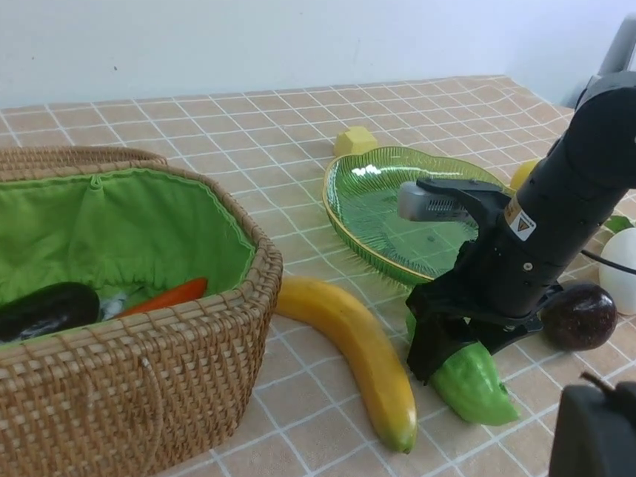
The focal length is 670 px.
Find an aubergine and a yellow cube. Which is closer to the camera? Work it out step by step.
Aubergine: pixel (54, 309), depth ≈ 42.9 cm
Yellow cube: pixel (357, 141), depth ≈ 78.5 cm
Compare the depths: 42.9 < 78.5
Answer: aubergine
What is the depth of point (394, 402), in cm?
47.4
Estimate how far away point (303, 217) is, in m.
0.703
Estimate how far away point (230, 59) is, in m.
0.877
